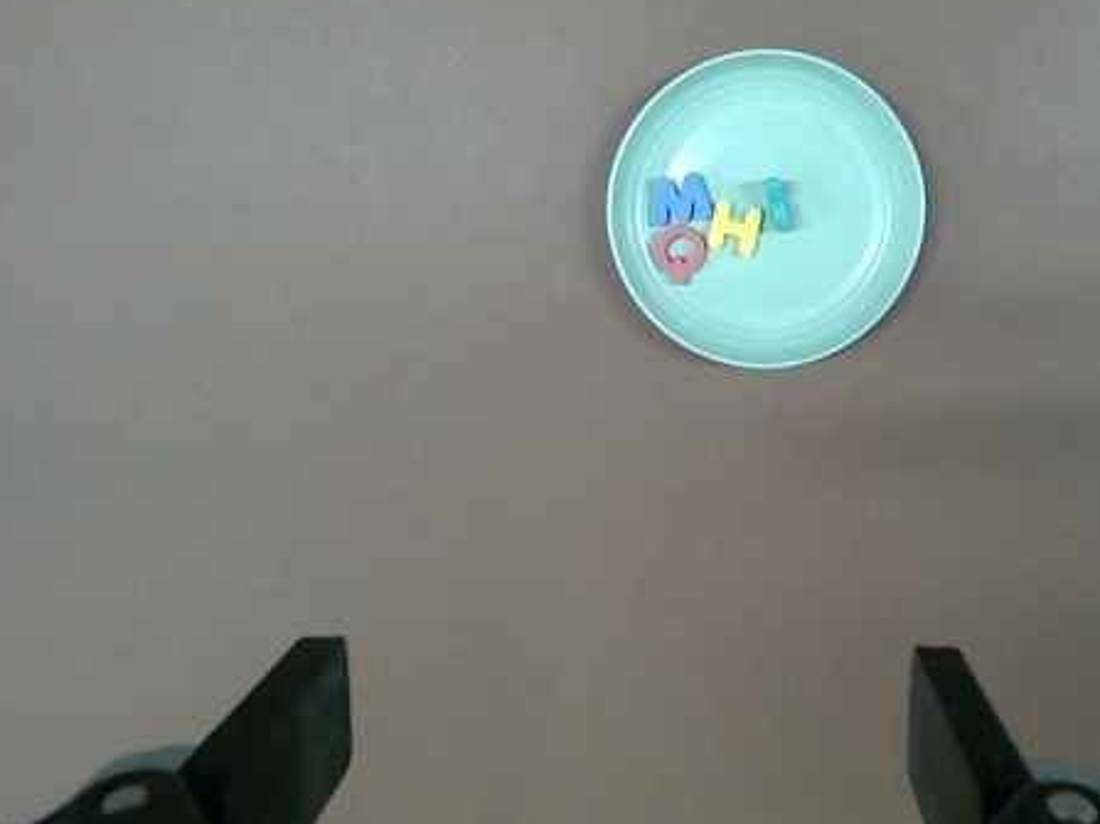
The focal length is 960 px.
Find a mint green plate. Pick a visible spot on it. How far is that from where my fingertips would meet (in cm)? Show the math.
Where the fingertips would meet: pixel (631, 693), depth ≈ 16.4 cm
Mint green plate: pixel (746, 119), depth ≈ 61.4 cm
Forward = object depth − fingertip depth = 61.4 − 16.4 = 45.0 cm
Right of the fingertips ≈ 4.6 cm
Down from the fingertips ≈ -19.9 cm
Straight-line distance = √(forward² + right² + down²) = √(45.0² + 4.6² + (-19.9)²) = 49.4 cm
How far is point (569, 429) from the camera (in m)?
0.651
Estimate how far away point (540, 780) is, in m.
0.686
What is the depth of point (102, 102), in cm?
62.6
